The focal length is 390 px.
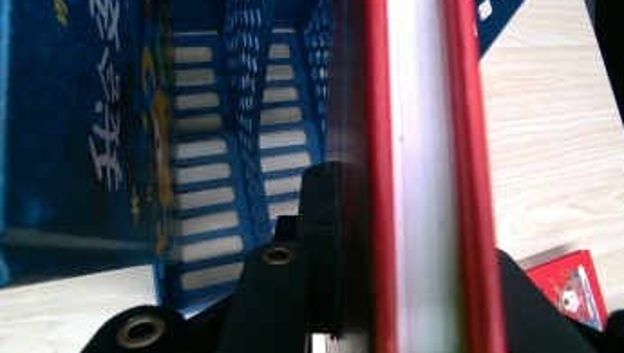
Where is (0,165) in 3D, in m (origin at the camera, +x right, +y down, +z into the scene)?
(-0.058, -0.002, 0.075)

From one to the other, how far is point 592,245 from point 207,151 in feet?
1.59

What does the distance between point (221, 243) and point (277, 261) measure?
0.31 metres

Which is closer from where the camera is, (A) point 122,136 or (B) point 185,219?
(A) point 122,136

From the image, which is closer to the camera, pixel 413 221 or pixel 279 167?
pixel 413 221

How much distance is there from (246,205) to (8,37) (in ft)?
1.00

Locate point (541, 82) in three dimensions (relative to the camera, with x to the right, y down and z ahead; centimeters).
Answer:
(30.9, -12.7, 51.6)

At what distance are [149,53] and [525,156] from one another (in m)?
0.45

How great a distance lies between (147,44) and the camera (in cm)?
22.5

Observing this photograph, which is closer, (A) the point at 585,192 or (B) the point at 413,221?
(B) the point at 413,221

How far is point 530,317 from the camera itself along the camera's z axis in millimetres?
59

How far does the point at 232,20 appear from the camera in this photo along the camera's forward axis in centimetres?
32.8

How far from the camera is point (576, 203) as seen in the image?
493 millimetres

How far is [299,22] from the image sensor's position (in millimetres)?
420

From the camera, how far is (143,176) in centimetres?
19.7

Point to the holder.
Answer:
[268, 69]

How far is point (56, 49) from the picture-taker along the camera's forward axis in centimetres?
10.0

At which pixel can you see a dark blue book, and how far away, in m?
(58, 124), 0.099 m

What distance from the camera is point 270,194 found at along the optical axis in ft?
1.27
